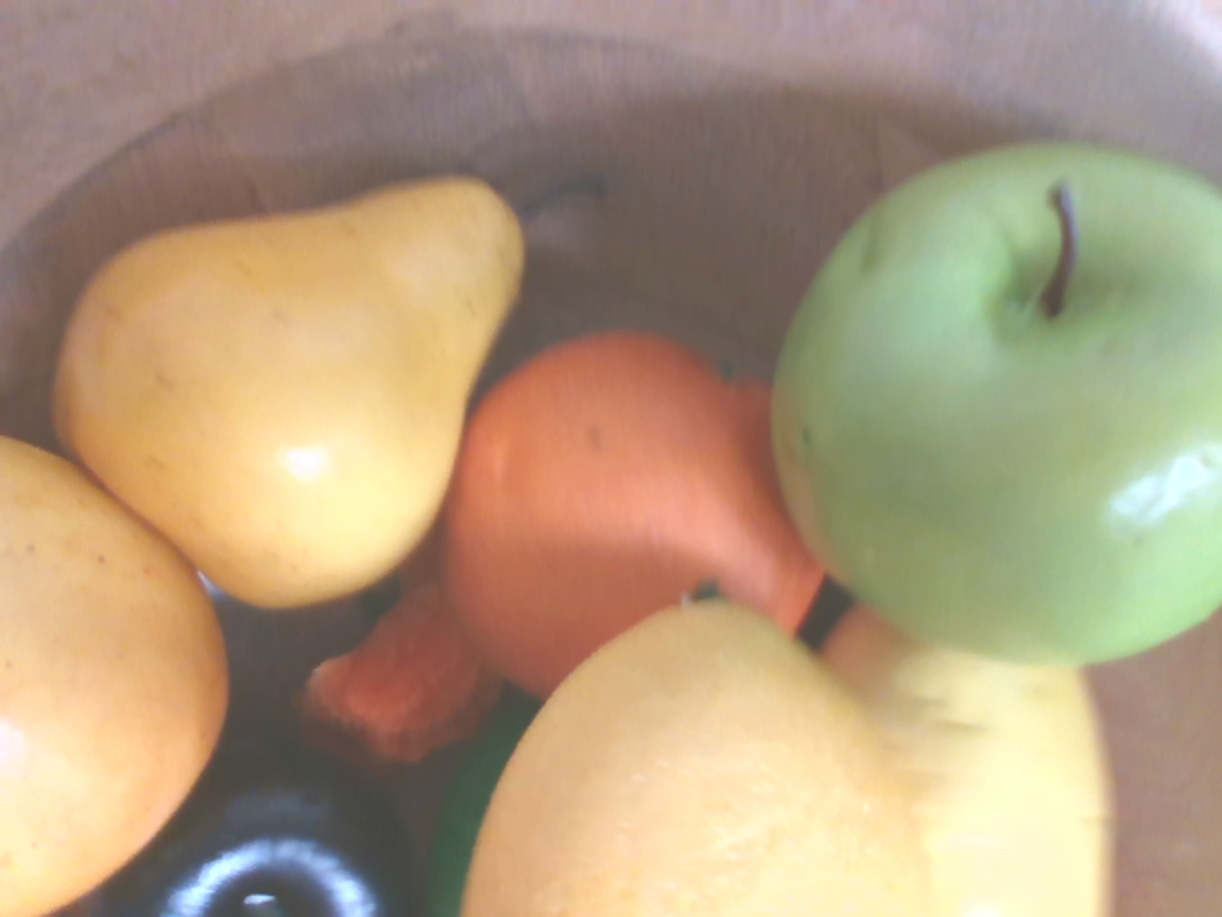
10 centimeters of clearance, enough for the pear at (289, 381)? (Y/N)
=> Y
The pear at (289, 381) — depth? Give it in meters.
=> 0.190 meters
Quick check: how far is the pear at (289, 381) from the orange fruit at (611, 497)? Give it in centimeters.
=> 5.8 centimeters
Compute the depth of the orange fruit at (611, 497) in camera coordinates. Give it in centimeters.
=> 20.3 centimeters
